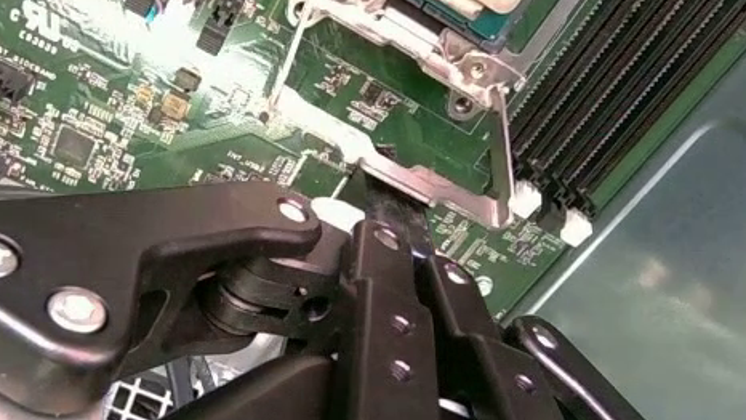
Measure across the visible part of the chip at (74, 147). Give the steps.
Real size ≈ 1.2 cm
Endpoints: (56, 139), (91, 156)
Size in pixels = √((91 − 56)² + (156 − 139)²) = 39 px
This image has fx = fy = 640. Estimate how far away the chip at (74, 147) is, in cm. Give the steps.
Depth = focal length × real size ÷ size in pixels = 640 × 1.2 ÷ 39 = 19.7 cm
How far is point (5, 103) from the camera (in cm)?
19.7
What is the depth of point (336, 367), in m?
0.086
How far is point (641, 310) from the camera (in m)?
0.183
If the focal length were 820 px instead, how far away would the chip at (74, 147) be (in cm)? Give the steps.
Depth = focal length × real size ÷ size in pixels = 820 × 1.2 ÷ 39 = 25.2 cm
